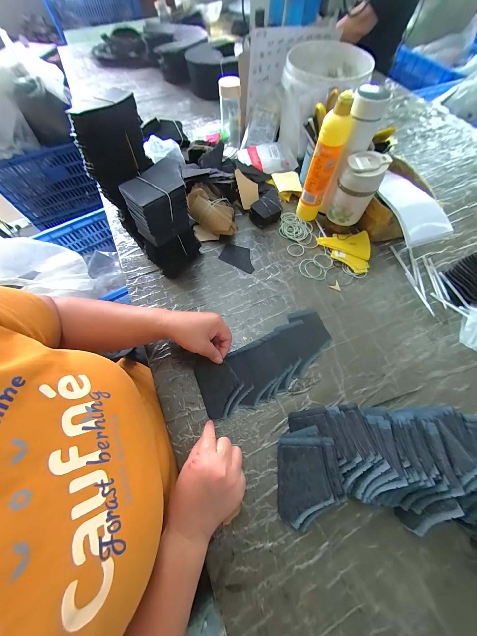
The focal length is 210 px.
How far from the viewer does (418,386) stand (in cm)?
37.5

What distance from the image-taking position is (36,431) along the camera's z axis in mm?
170

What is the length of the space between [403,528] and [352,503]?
0.07 meters

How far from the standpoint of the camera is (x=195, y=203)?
0.45 metres

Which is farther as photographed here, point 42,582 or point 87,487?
point 87,487

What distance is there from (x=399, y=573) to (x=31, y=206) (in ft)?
5.85

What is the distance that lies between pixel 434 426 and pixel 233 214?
51.2 centimetres

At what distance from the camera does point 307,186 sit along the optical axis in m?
0.48

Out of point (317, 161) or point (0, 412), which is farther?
point (317, 161)

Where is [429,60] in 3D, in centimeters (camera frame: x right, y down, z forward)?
(127.1, -171.7, 138.6)

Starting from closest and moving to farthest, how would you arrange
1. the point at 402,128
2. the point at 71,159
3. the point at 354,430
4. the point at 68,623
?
the point at 68,623, the point at 354,430, the point at 402,128, the point at 71,159

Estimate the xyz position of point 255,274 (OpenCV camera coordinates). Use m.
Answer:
(0.038, -0.099, 0.481)

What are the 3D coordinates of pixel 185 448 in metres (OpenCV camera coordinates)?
(-0.085, 0.207, 0.331)

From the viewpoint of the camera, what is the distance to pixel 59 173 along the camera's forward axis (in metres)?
1.04

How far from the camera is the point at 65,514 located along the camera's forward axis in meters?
0.16

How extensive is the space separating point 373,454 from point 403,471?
0.04 metres

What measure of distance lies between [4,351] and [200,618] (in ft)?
1.54

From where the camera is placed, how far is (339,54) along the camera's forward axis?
52.6cm

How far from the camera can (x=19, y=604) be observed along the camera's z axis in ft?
0.41

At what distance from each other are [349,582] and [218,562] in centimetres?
17.1

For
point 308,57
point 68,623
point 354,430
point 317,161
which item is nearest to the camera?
point 68,623

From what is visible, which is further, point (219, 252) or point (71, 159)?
point (71, 159)

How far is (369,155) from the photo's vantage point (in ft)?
1.33
